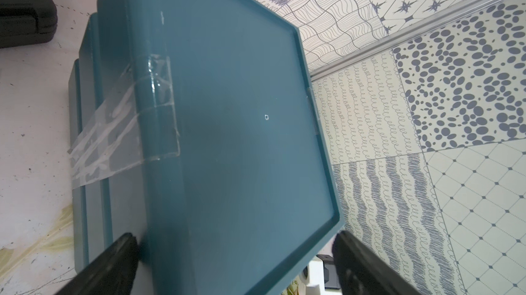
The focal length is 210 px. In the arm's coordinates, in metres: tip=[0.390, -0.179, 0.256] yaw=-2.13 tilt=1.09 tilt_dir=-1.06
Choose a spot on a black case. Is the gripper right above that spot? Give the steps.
Black case: at (0, 5)
Going straight down, the gripper lands at: (217, 242)
Gap right in the picture ≈ -0.145 m
Gap up in the picture ≈ 0.181 m
Picture right, in the arm's axes = (cos(yaw), sin(yaw)) = (cos(-2.13), sin(-2.13)) = (-0.531, -0.848)
Picture up, in the arm's axes = (-sin(yaw), cos(yaw)) = (0.848, -0.531)
Move = gap right * picture right + gap up * picture up = -0.145 * (-0.531, -0.848) + 0.181 * (0.848, -0.531) = (0.230, 0.027) m
New position = tip + move = (0.390, -0.179) + (0.230, 0.027) = (0.620, -0.152) m
Length of the move = sqrt(0.230^2 + 0.027^2) = 0.232 m
Lined up (within 0.02 m)? 0.232 >= 0.02, so no
